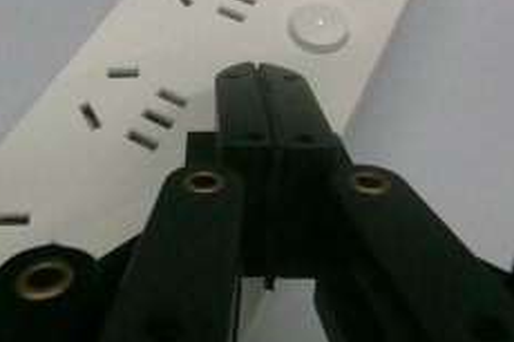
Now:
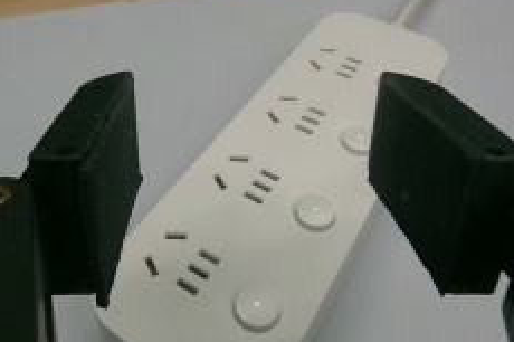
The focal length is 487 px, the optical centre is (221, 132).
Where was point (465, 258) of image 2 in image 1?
on the gripper
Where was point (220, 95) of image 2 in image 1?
out of view
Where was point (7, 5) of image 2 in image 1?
out of view
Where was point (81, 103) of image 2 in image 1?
on the gripper
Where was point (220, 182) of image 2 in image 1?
[94, 114]
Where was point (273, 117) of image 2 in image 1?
out of view
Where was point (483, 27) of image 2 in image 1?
out of view
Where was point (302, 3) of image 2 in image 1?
out of view
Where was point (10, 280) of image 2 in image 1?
on the gripper
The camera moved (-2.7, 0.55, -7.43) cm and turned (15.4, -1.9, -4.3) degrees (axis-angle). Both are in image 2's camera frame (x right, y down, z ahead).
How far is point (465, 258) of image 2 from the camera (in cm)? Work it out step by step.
Match in image 1: it moves with the camera, so can't triangulate
Estimated depth ≈ 7.9 cm
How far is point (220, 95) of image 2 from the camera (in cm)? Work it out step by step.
Match in image 1: out of view, so can't triangulate
Estimated depth ≈ 27.1 cm
